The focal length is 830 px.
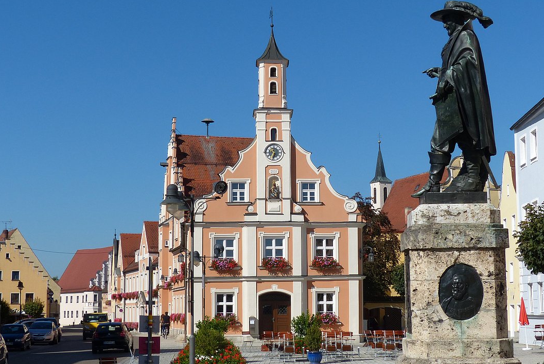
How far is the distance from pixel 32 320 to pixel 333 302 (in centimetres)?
2169

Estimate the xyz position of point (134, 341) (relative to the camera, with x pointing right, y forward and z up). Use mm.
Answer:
(-5120, 30694, -5894)

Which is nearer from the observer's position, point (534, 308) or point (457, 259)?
point (457, 259)

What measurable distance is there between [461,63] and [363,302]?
35651 millimetres

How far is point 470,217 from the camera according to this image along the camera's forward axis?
9.89 meters

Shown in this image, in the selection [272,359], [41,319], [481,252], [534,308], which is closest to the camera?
[481,252]

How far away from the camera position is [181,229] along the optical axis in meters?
50.1

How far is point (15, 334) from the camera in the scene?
137ft

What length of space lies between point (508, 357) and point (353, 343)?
108 feet

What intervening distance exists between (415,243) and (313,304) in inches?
1355

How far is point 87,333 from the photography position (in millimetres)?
56576

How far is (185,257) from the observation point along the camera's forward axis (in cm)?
4689

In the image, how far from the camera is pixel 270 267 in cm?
4317

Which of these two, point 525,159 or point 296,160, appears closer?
point 525,159

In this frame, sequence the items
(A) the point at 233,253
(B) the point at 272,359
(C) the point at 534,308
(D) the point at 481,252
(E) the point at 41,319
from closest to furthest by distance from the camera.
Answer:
(D) the point at 481,252 → (B) the point at 272,359 → (C) the point at 534,308 → (A) the point at 233,253 → (E) the point at 41,319

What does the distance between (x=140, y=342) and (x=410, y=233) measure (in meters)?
10.2

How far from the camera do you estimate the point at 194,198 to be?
47050 mm

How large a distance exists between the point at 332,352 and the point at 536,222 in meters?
13.0

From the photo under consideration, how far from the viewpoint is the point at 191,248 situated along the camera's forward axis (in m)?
17.9

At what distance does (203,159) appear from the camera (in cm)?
5330

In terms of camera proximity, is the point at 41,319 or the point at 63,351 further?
the point at 41,319

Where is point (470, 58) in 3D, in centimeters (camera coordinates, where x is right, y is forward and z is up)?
(245, 1024, 152)

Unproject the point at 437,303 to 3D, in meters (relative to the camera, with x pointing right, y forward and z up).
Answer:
(1.92, 9.61, -1.41)
